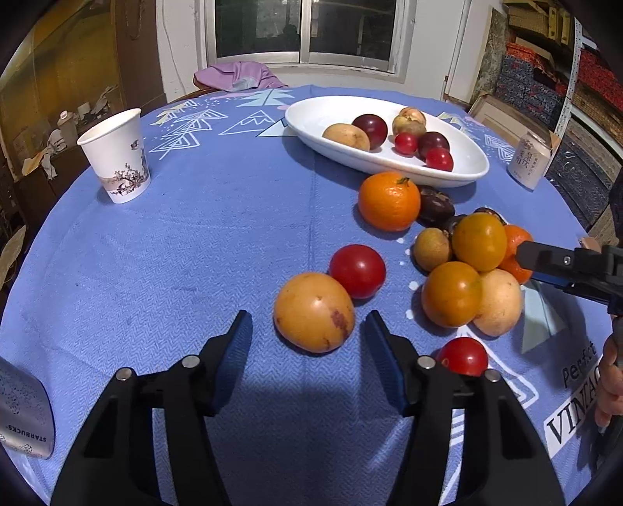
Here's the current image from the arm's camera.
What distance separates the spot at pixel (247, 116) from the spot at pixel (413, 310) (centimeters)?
35.5 centimeters
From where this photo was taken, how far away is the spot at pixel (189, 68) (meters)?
0.881 meters
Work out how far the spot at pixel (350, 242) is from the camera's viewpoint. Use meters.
0.164 meters
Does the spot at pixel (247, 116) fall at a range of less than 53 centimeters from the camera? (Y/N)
Y
